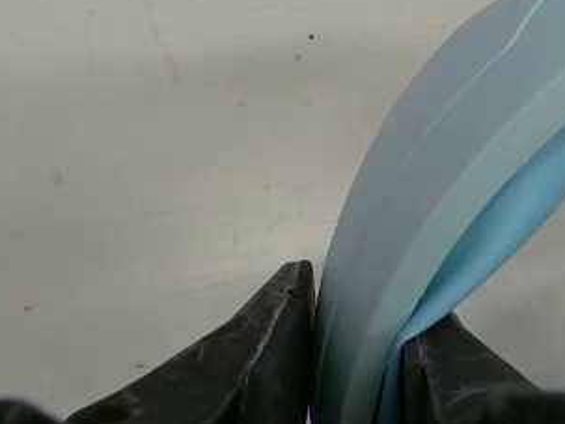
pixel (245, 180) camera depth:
31.5 cm.
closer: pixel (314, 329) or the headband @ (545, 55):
The headband @ (545, 55).
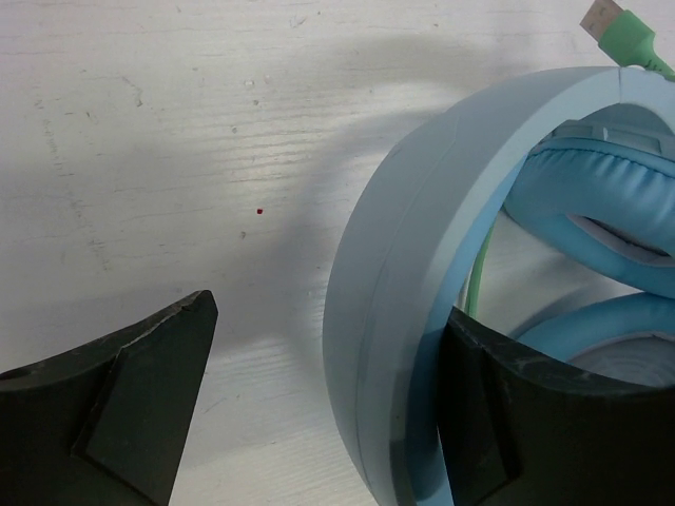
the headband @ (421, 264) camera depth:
10.0 cm.
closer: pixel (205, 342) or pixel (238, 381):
Pixel (205, 342).
